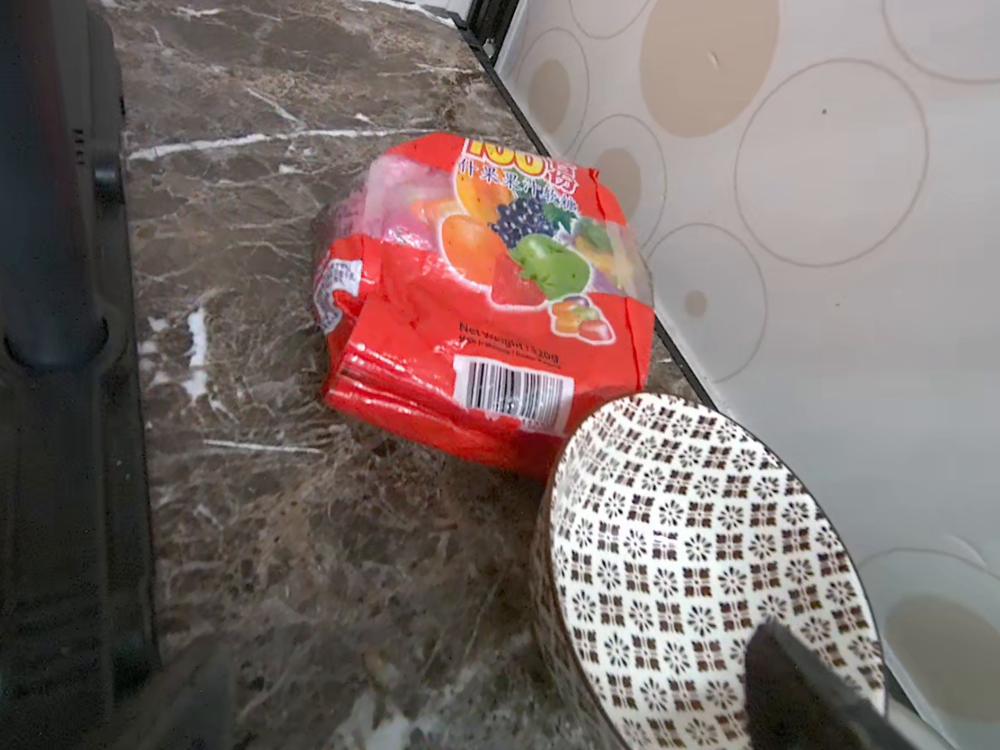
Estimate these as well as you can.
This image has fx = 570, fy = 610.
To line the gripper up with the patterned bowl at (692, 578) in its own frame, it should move 8 centimeters right and 9 centimeters down.
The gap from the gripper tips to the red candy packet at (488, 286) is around 15 centimeters.
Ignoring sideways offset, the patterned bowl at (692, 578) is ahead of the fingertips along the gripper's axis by 9 centimeters.
